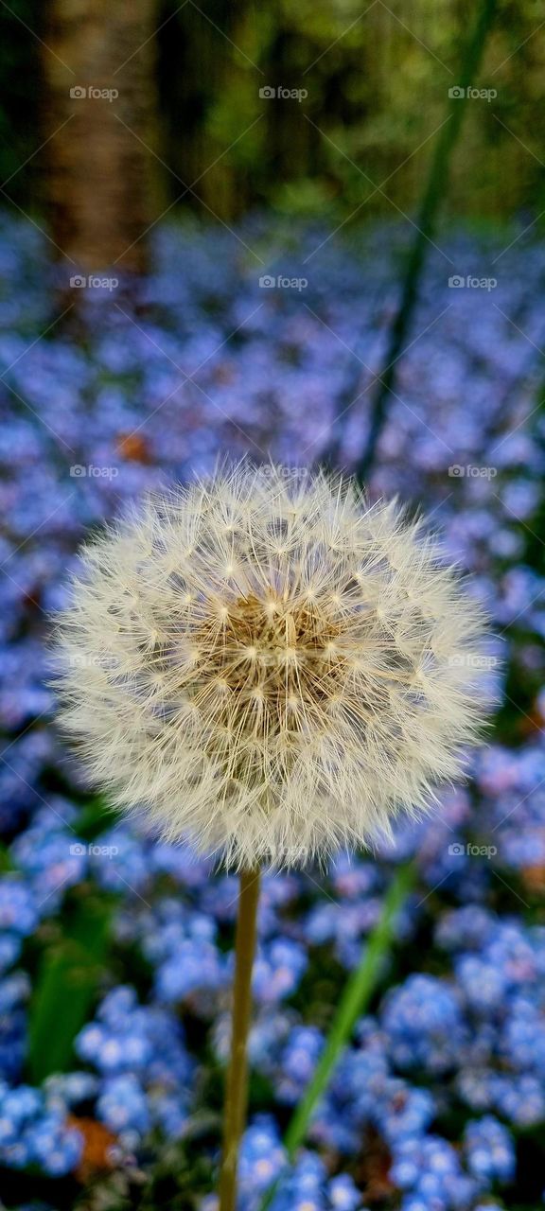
Operator: Could you tell me the width of the white dandelion pachute seed seen at (268, 664)? Give it in mm.
Robot: 50 mm
